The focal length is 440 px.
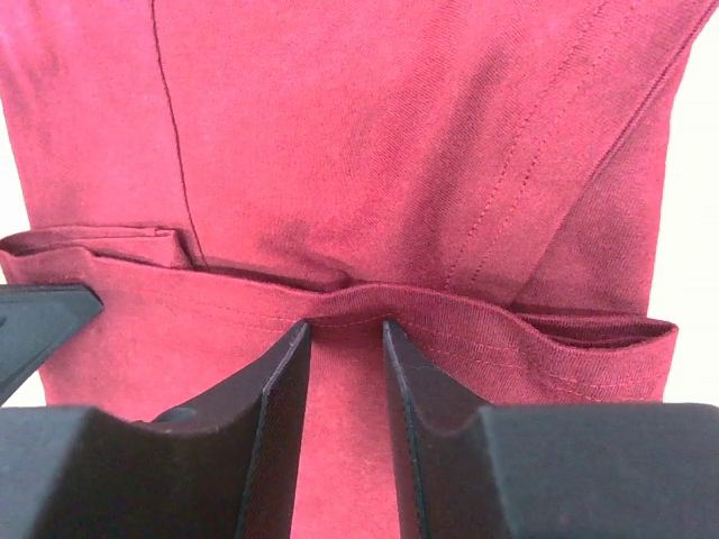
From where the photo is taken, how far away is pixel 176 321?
0.190m

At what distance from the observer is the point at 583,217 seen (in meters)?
0.125

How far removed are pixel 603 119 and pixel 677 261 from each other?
0.158 ft

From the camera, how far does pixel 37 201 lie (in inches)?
8.10

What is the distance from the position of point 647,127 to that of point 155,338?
20.0cm

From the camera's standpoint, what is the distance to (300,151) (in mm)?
151

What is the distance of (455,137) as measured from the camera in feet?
0.426

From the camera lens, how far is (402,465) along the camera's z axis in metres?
0.099

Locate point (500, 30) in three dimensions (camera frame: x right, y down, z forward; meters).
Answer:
(0.038, -0.067, 0.121)

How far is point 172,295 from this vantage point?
0.184m

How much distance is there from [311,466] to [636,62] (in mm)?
176

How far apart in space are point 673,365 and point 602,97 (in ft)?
0.276

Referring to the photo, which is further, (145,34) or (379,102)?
(145,34)

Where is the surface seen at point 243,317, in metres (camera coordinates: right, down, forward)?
(-0.047, 0.018, 0.175)

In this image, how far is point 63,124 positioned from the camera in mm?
189

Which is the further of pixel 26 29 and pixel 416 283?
pixel 26 29

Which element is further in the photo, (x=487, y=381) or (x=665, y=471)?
(x=487, y=381)

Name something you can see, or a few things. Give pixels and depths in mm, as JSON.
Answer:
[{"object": "cloth", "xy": [371, 168], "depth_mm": 142}]
